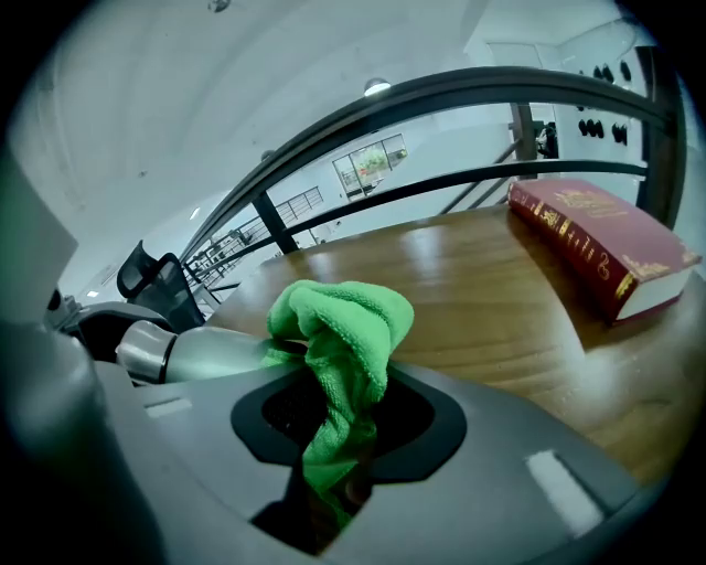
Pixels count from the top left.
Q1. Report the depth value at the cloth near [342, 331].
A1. about 70 mm

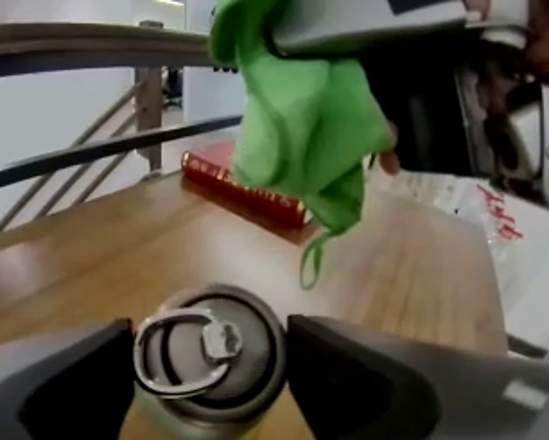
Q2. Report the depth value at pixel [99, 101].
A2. about 1556 mm

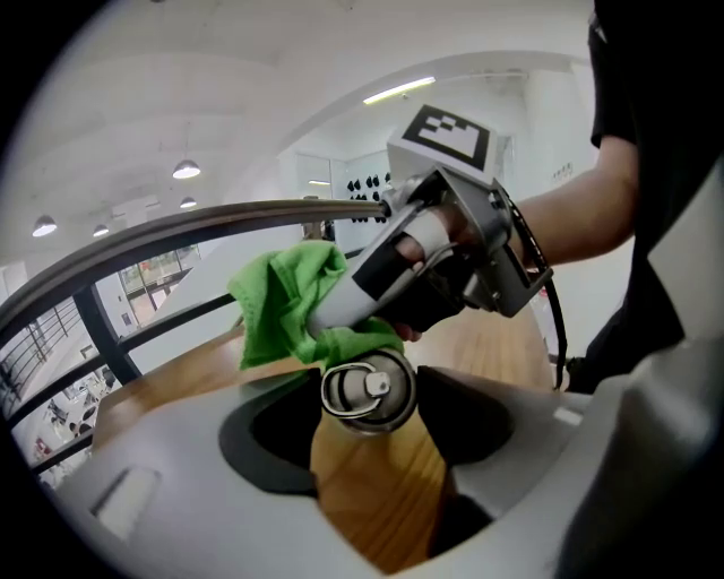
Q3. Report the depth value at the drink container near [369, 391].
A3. about 60 mm

